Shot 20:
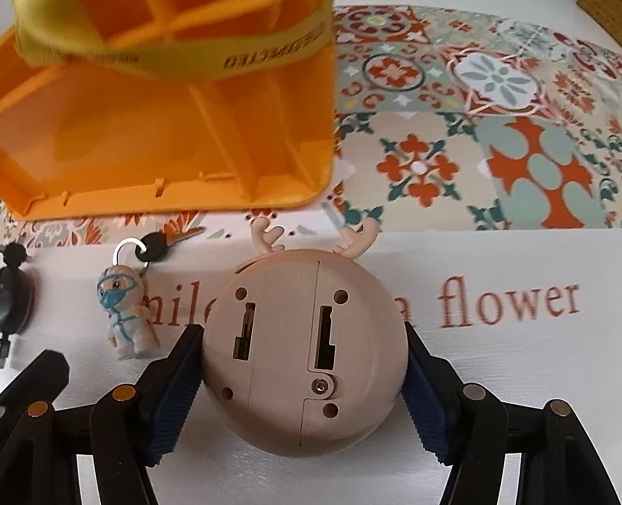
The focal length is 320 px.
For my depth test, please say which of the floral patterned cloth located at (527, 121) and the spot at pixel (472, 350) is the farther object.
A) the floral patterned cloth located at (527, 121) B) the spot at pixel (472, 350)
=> A)
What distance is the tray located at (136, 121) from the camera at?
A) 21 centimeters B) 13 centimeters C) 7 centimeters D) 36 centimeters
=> B)
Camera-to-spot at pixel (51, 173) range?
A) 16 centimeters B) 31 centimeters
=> A)
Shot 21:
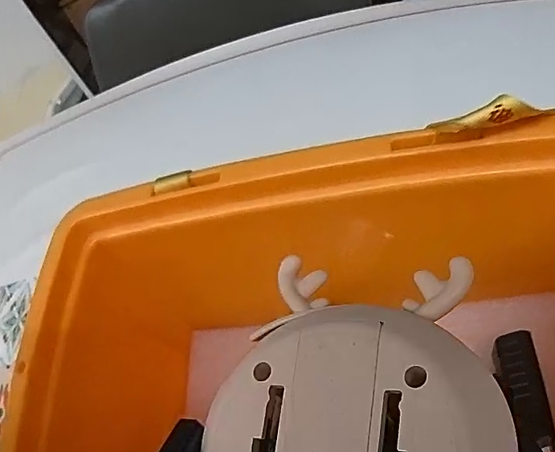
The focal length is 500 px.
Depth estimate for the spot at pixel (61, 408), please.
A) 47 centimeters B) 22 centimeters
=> B)
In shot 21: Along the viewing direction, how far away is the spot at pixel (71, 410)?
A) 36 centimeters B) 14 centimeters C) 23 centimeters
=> C)
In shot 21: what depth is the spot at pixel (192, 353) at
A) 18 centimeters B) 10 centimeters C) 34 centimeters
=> C)
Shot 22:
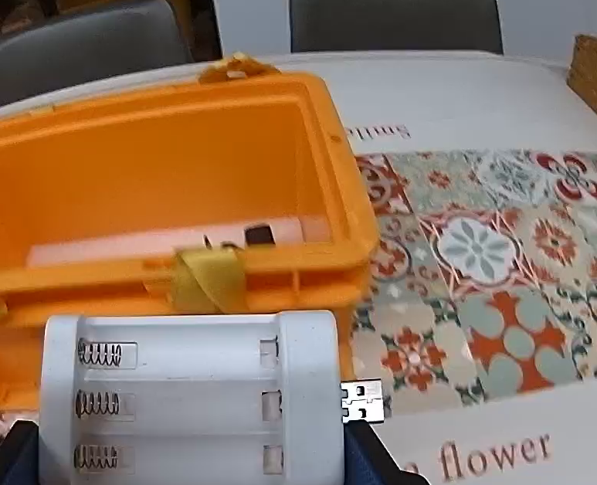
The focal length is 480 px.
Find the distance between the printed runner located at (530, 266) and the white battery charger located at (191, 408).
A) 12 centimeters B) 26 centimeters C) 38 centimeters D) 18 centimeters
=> C)
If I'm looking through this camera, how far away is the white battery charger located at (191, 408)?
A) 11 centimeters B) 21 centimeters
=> A)
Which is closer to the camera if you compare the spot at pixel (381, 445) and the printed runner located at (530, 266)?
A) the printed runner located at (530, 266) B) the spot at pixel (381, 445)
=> B)
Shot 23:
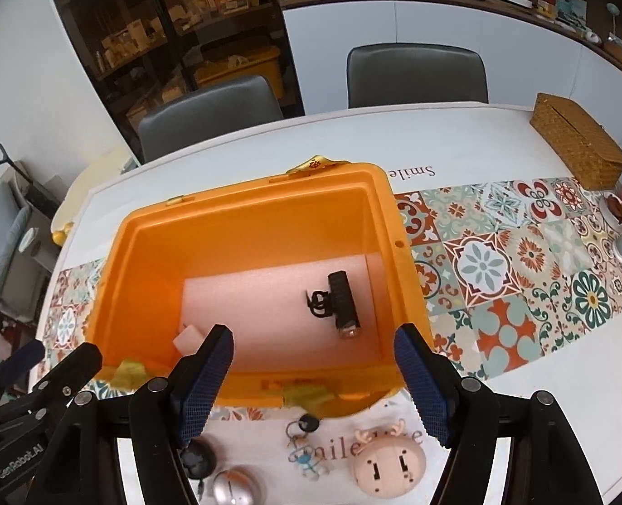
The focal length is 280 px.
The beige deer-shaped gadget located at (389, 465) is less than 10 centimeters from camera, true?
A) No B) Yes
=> A)
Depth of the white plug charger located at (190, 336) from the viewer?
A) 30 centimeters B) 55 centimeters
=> A)
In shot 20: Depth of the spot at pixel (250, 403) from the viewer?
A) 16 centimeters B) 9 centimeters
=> B)
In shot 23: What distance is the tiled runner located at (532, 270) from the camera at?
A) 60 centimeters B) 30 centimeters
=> B)
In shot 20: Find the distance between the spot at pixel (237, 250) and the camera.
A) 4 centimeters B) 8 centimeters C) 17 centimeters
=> C)
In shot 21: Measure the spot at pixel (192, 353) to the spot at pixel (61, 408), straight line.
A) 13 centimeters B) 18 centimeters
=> A)
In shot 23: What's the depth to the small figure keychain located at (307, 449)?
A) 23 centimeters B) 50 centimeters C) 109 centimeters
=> A)
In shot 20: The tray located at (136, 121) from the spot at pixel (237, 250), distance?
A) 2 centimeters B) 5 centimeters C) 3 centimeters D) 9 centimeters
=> D)
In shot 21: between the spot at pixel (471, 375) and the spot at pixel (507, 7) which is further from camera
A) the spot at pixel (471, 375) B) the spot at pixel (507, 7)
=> B)
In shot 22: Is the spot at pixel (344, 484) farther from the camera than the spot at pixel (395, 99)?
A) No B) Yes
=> A)
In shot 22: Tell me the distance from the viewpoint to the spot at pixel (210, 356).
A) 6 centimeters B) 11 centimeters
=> B)
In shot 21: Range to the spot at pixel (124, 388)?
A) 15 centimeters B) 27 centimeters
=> B)
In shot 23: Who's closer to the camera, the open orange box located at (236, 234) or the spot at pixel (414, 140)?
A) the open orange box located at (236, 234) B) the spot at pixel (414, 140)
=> A)
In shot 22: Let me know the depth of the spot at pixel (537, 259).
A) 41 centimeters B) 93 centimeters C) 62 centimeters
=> A)
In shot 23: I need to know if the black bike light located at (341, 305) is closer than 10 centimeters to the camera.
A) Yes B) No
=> B)
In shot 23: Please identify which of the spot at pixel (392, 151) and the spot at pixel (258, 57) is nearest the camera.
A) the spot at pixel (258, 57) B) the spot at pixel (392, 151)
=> B)
